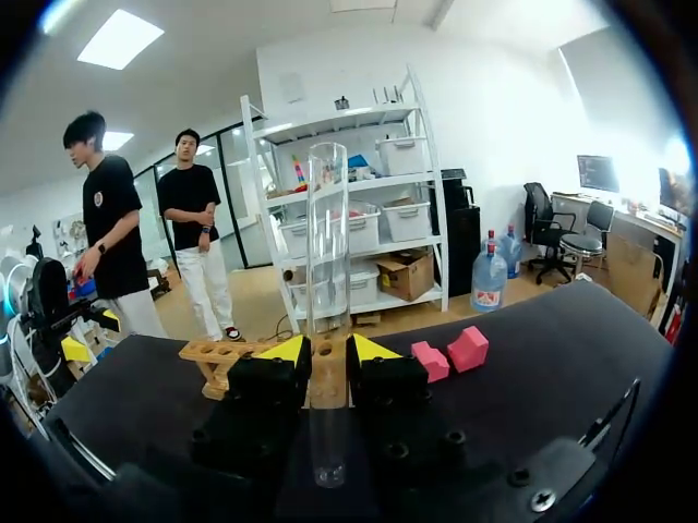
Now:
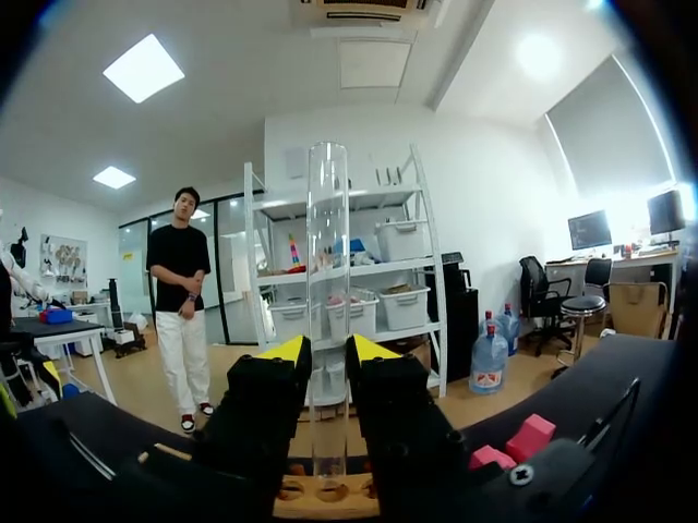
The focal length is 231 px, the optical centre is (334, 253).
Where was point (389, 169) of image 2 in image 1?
[386, 88]
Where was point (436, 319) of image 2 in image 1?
[438, 233]
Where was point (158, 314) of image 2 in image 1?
[178, 253]
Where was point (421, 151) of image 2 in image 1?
[422, 70]
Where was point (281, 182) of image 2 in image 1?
[280, 107]
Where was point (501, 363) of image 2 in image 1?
[499, 284]
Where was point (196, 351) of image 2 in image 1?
[217, 279]
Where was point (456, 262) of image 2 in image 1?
[459, 178]
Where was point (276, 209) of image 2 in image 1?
[277, 135]
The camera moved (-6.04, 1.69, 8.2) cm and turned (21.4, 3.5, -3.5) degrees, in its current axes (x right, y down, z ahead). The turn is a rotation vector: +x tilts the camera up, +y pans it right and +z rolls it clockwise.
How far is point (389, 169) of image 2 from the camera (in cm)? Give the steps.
In image 1: (386, 88)
Lens distortion: too large to triangulate
Depth by eye: about 186.0 cm
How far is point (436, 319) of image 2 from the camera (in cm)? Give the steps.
In image 1: (438, 233)
Lens distortion: too large to triangulate
Depth by eye: about 135.9 cm
